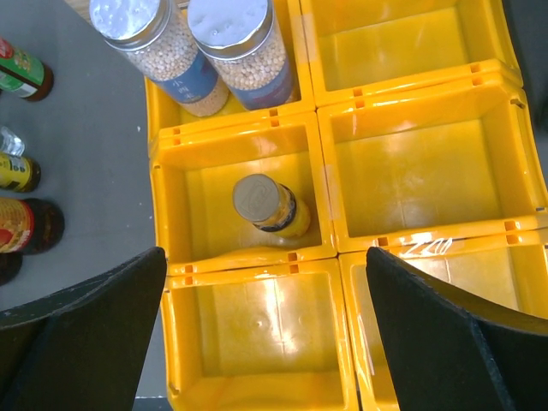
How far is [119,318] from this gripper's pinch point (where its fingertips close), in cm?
6.6

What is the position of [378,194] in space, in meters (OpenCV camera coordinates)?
(0.102, -0.013, 0.330)

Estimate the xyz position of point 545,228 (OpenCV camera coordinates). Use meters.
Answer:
(0.195, 0.014, 0.237)

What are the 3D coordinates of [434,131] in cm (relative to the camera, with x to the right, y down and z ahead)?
(15.7, -7.5, 32.6)

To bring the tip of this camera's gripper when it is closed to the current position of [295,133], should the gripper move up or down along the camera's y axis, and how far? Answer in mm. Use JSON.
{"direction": "up", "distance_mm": 86}

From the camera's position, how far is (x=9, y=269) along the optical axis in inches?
15.30

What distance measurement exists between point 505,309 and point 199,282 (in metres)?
0.230

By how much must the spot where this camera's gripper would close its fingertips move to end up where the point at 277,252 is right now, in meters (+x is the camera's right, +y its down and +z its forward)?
(0.007, 0.015, 0.121)

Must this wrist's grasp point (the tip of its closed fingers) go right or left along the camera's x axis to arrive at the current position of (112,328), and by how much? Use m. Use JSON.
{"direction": "left", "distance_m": 0.044}

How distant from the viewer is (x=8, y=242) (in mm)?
336

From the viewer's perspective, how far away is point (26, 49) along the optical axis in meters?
0.437

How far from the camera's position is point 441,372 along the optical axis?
0.276 feet

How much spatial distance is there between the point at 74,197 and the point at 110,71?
0.160 m

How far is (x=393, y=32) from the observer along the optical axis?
1.131 ft

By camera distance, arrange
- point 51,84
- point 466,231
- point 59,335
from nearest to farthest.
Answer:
point 59,335 → point 466,231 → point 51,84

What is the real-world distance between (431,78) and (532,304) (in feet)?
0.685

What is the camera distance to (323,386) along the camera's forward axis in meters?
0.289

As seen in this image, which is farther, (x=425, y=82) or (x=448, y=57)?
(x=448, y=57)

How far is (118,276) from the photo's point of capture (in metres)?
0.104

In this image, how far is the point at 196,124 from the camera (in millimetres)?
294

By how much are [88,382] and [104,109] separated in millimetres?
393

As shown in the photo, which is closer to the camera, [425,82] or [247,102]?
[425,82]

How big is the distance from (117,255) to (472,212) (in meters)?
0.374

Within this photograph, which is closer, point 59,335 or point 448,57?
point 59,335

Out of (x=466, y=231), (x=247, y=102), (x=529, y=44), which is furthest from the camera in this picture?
(x=529, y=44)

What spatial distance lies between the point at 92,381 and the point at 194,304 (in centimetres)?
26.7

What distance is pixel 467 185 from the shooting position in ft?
1.035
